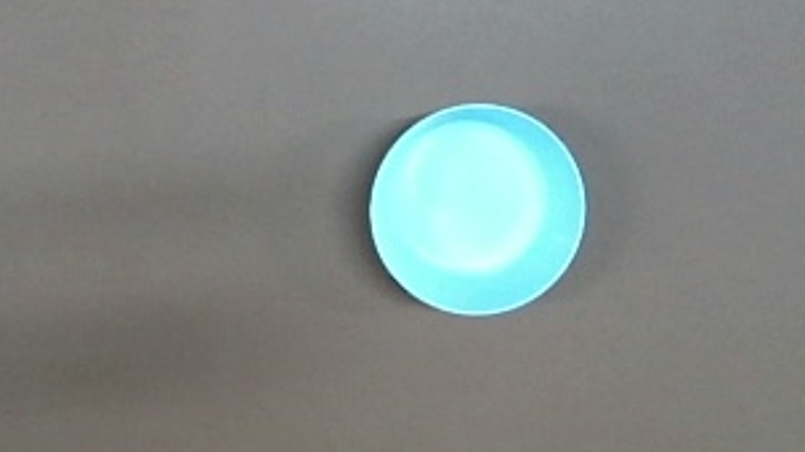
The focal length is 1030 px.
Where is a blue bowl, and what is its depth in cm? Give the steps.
Position in the image: (479, 203)
Edge pixels: (402, 285), (554, 133)
Size in the image = sqrt((554 - 402)^2 + (285 - 133)^2) = 215 px
True size: about 12.3 cm
Distance = focal length * true size / size in the image = 1030 * 12.3 / 215 = 58.9 cm
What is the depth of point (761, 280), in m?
0.614
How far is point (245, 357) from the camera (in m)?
0.630
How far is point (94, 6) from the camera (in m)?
0.608
